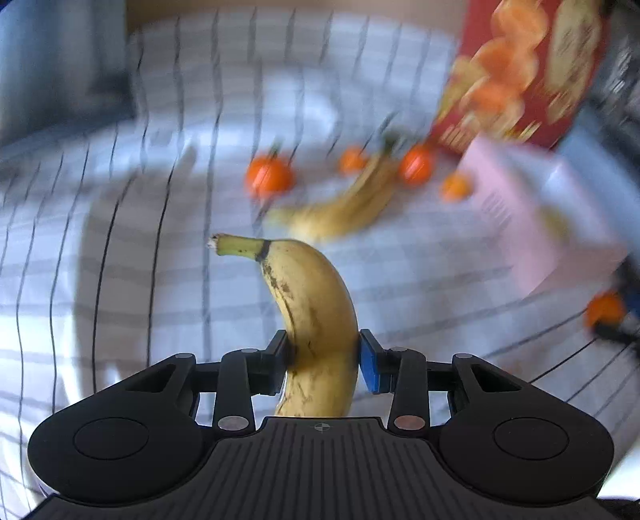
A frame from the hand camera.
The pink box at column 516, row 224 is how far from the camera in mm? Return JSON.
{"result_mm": 260}
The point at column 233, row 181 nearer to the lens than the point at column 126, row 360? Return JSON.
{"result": false}
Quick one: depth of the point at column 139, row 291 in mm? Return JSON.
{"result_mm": 210}
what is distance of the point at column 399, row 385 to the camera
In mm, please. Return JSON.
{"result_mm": 77}
